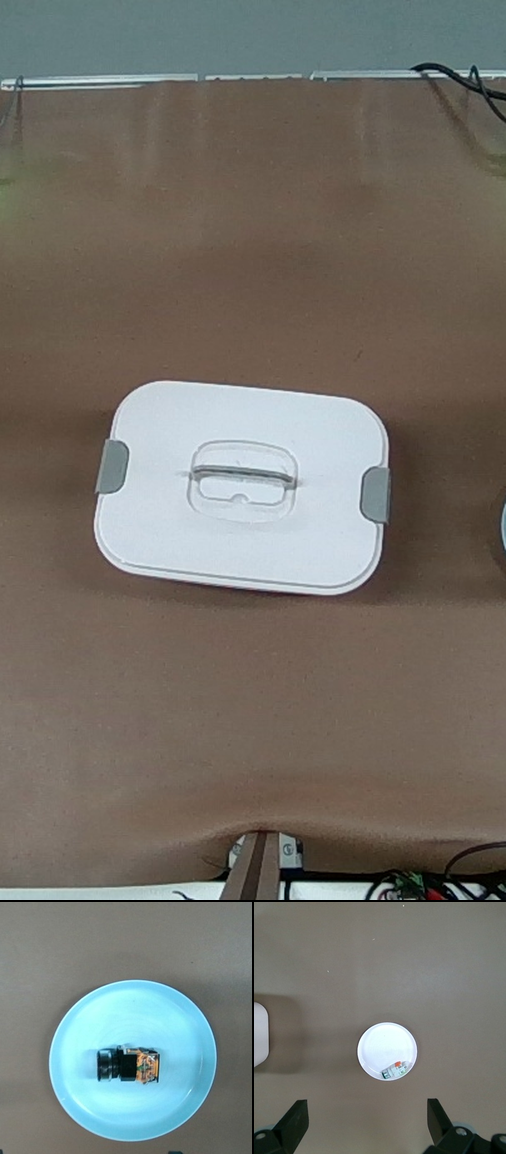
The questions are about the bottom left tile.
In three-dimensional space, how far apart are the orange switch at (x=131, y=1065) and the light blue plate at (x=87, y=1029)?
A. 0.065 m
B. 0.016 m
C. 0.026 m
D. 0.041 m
A
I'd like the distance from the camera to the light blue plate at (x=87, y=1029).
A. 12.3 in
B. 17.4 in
A
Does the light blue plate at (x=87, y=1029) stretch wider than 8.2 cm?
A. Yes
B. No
A
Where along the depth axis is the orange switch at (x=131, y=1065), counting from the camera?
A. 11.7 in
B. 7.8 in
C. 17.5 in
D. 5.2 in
A
